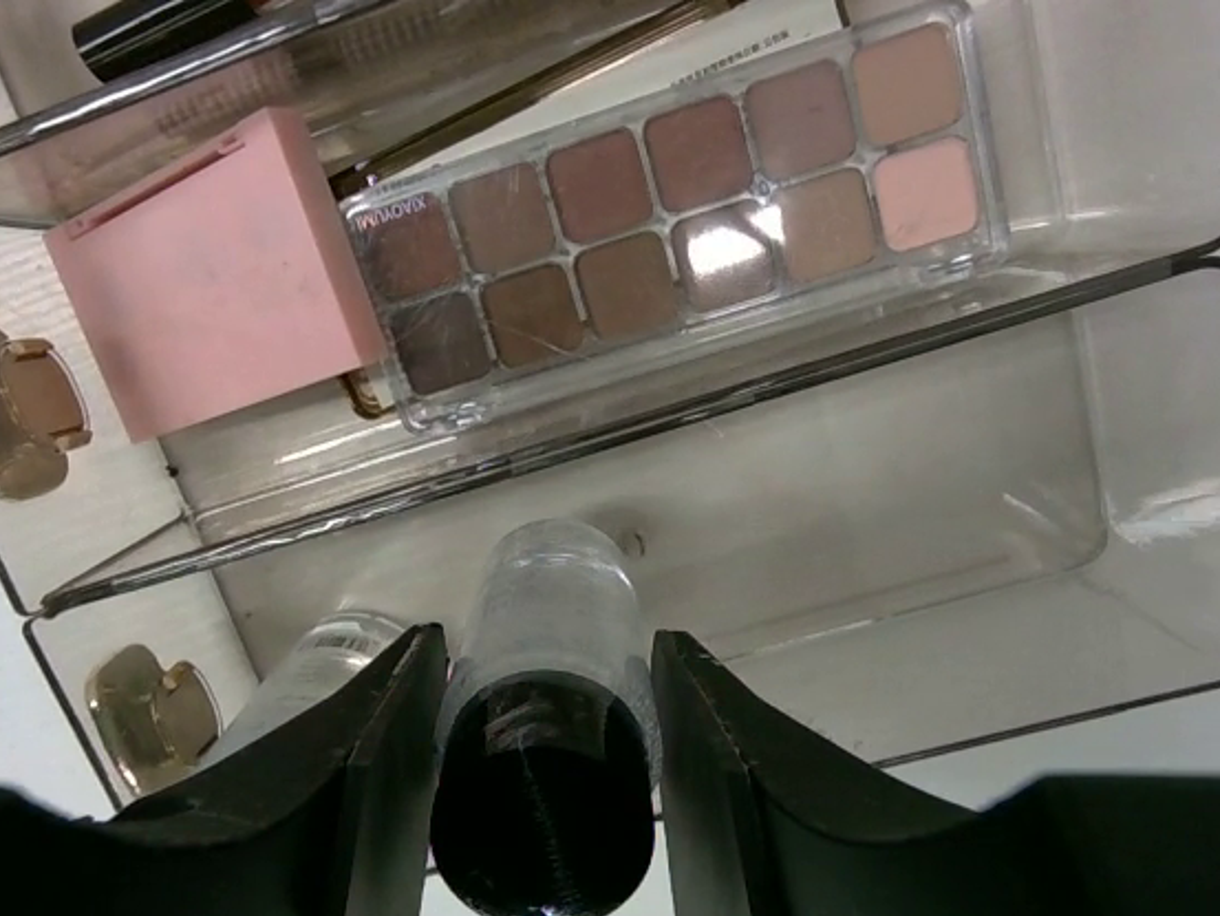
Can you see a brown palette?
yes
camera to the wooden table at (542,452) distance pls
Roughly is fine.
wooden table not found
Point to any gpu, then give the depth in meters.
not in frame
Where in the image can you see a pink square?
(212,277)
